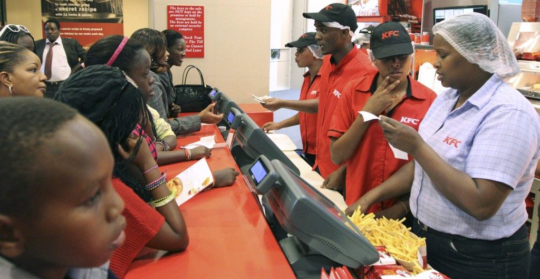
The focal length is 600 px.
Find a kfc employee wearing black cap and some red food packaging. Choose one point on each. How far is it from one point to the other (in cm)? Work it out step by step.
Kfc employee wearing black cap: pixel (378, 102), depth ≈ 232.2 cm
Red food packaging: pixel (387, 272), depth ≈ 165.8 cm
Difference in the image plane ≈ 51.9 cm
Depth difference = 232.2 - 165.8 = 66.4 cm
Distance = √(difference in the image plane² + depth difference²) = √(51.9² + 66.4²) = 84.3 cm
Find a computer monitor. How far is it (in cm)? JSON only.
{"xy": [310, 217], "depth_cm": 158.5}
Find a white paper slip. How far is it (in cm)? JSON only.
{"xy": [394, 149], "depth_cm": 215.2}
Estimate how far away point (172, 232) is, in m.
1.720
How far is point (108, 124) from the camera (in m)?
1.625
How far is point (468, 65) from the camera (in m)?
1.902
